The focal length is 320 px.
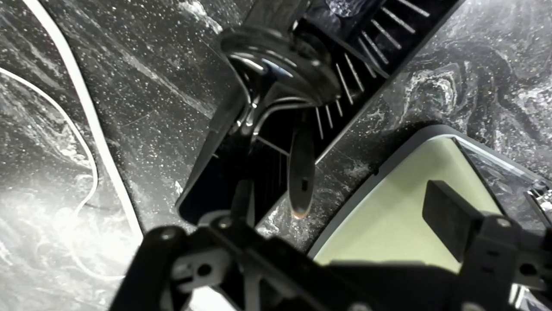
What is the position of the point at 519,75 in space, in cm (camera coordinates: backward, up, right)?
(-27.0, 6.9, 20.6)

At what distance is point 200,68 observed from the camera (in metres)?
0.28

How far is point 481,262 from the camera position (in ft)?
0.29

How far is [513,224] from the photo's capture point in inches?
4.50

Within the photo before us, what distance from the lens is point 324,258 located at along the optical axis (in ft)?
1.17

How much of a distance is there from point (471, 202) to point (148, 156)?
300mm

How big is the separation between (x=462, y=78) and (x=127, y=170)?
13.65 inches

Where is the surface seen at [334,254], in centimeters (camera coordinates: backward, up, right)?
(-34.1, -10.5, 6.1)

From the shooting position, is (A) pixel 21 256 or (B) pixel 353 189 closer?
(B) pixel 353 189

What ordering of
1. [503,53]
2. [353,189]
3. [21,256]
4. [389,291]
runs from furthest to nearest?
[21,256], [353,189], [503,53], [389,291]

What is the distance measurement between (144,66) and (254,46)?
0.18 meters

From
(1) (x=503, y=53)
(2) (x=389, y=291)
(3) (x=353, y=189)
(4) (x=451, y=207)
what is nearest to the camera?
(2) (x=389, y=291)

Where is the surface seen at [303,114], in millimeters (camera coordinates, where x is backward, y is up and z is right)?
(-209, 28, 17)

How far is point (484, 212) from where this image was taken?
21.0 centimetres

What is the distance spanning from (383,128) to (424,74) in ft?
0.20

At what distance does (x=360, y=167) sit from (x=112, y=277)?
0.39m

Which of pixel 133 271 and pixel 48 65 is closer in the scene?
pixel 133 271

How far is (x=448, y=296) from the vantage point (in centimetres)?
7.6

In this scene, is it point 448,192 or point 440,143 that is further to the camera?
point 440,143

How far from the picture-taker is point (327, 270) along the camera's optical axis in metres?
0.09

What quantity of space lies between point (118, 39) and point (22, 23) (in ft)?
0.27

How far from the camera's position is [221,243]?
10.6cm

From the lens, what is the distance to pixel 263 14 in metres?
0.24
